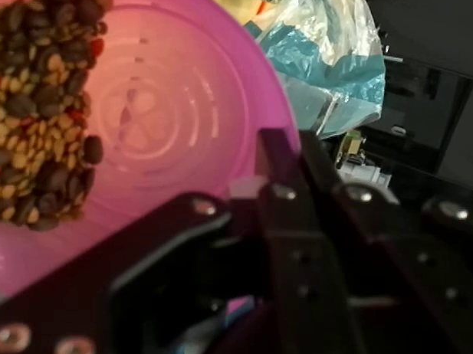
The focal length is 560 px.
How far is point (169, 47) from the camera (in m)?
0.184
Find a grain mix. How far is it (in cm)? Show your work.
Pixel: (9, 154)
Opposite edges: (2, 221), (16, 1)
Size in the image = √((16 - 2)² + (221 - 1)²) = 220 px
Physical size ≈ 6.9 cm
Distance = focal length · physical size / size in the image = 560 · 6.9 / 220 = 17.6 cm
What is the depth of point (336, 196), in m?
0.127
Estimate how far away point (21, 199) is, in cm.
18.0
